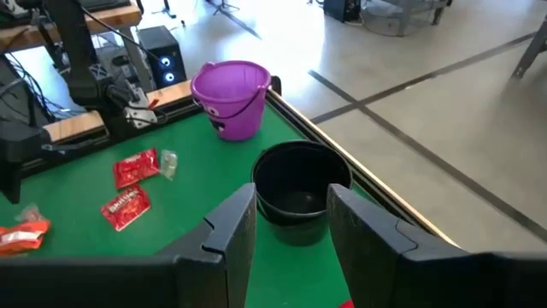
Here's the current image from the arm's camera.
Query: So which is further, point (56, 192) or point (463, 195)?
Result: point (463, 195)
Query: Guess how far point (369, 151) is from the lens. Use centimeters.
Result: 177
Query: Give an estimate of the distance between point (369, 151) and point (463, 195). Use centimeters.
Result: 55
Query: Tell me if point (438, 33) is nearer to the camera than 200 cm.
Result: no
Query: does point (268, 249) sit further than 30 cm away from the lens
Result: yes
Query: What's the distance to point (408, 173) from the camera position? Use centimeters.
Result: 163
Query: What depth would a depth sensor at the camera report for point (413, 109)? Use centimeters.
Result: 208
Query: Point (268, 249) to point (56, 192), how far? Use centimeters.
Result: 44
